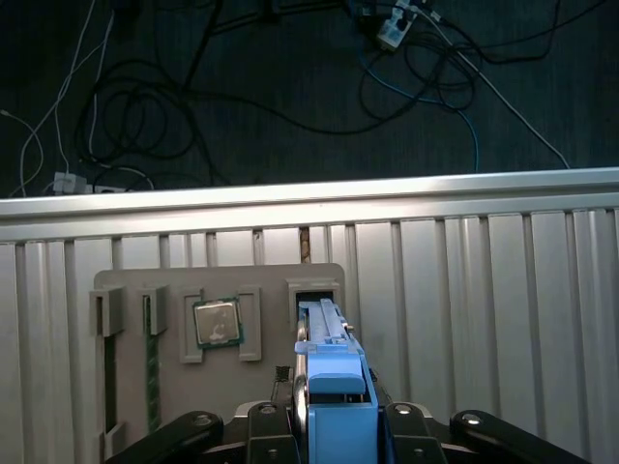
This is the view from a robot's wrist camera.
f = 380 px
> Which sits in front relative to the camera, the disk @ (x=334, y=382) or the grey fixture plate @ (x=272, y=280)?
The disk, by the look of it.
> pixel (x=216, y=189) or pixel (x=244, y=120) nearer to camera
I'd say pixel (x=216, y=189).
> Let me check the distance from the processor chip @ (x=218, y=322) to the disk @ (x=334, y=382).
Looks like 7.9 in.
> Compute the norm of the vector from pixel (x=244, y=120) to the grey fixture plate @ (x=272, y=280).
Somewhere around 37.2 in.
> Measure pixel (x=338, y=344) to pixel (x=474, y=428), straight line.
About 2.1 in, straight-line.
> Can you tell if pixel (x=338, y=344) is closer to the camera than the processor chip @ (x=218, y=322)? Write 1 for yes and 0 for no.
1
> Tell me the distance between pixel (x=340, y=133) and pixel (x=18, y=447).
approx 41.3 in
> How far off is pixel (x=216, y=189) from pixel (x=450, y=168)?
About 40.5 in.
